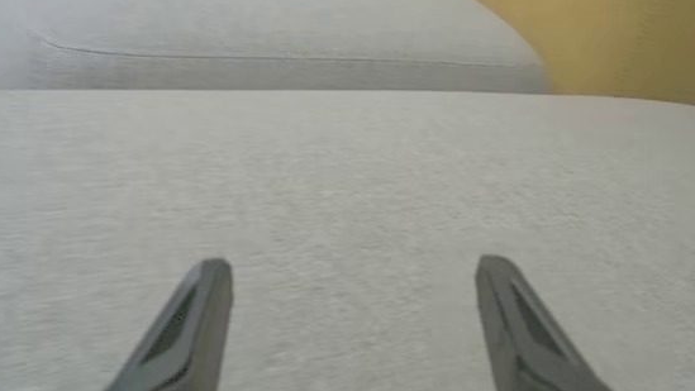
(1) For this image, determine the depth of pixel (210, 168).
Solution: 26.8 centimeters
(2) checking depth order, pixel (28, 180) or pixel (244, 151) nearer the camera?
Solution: pixel (28, 180)
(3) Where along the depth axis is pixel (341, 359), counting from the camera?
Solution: 18.8 centimeters
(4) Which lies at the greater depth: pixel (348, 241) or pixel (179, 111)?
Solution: pixel (179, 111)
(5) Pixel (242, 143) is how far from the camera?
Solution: 29.5 centimeters
